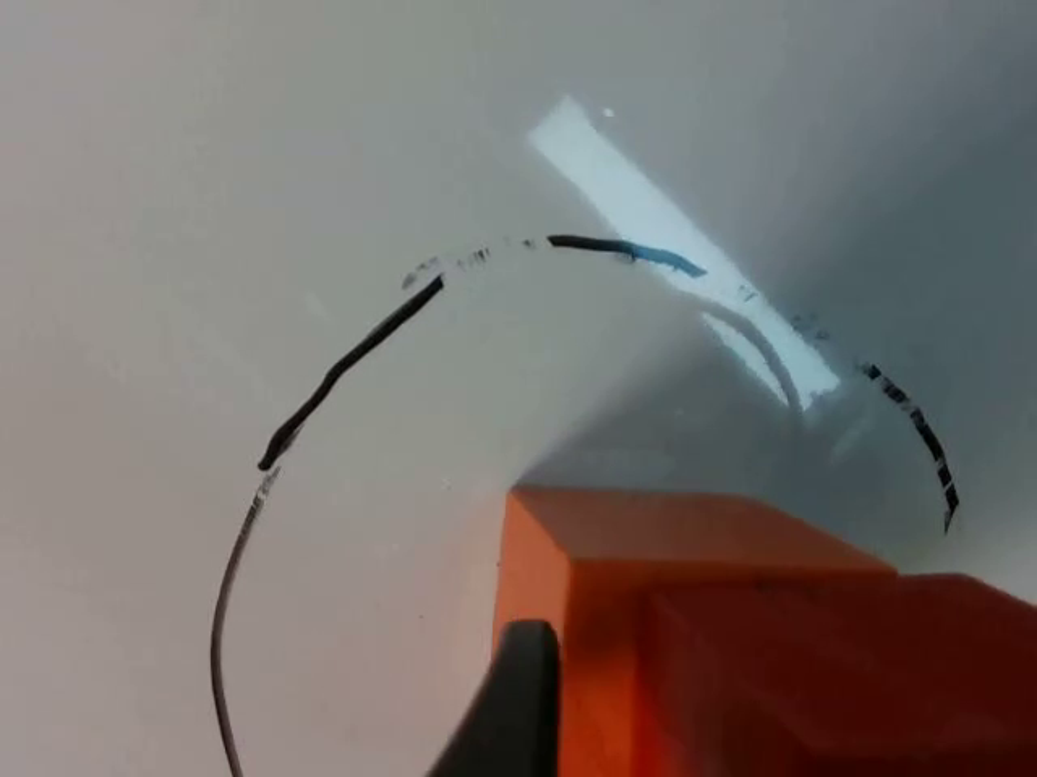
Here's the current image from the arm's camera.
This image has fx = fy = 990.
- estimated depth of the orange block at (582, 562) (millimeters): 133
